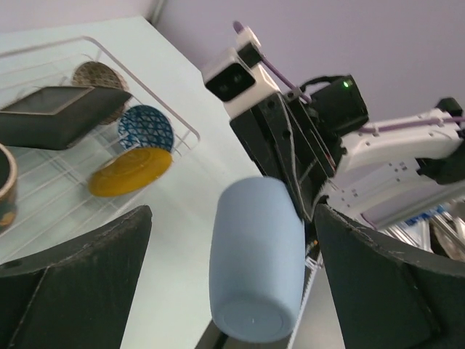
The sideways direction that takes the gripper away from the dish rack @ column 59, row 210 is right.
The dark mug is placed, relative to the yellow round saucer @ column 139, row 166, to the left in this shot.
